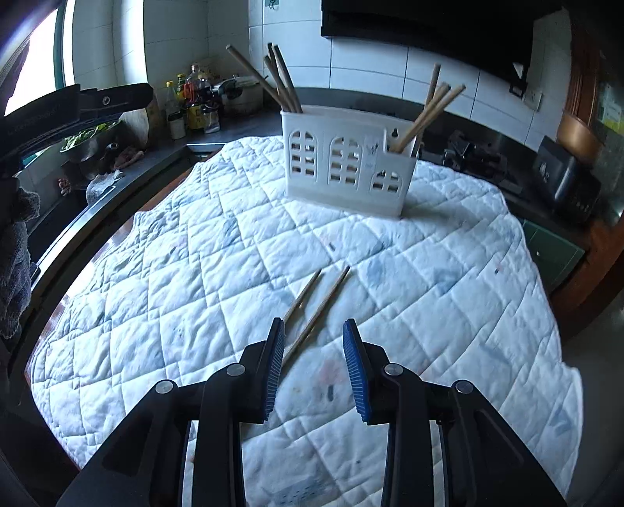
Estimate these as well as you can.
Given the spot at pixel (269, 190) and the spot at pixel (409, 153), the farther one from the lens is the spot at pixel (269, 190).
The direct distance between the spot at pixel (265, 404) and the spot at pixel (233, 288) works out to 208 millimetres.
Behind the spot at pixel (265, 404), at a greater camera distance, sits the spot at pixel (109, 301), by 171 millimetres.
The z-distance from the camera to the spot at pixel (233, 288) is 260 millimetres.
